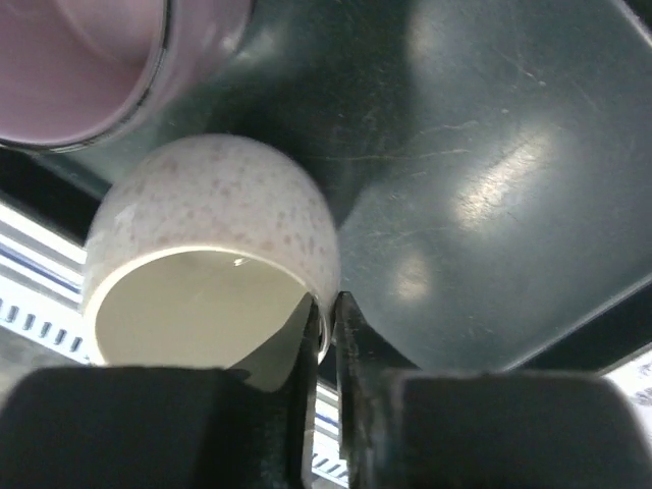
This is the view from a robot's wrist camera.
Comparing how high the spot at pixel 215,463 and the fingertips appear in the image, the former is lower.
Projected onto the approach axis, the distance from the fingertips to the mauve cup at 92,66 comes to 6 cm.
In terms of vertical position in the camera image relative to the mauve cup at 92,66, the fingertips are further down.
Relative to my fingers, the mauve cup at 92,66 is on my left.
